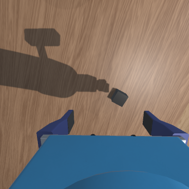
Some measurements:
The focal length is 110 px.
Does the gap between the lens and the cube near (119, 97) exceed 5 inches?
Yep.
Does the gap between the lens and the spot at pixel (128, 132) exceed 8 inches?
Yep.
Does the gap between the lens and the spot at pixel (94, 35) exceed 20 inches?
Nope.
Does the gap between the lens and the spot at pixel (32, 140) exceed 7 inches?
Yep.
